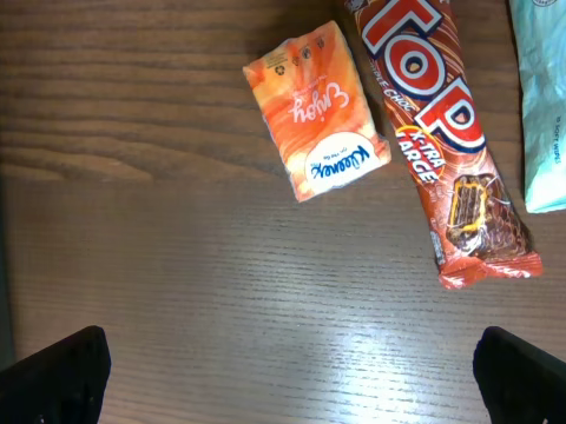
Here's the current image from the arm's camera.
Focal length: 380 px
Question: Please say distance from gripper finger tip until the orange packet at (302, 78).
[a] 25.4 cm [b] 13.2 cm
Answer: b

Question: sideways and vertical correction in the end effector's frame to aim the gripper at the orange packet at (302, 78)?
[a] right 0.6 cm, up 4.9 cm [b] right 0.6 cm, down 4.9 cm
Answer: a

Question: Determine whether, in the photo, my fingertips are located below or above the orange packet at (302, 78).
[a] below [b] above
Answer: a

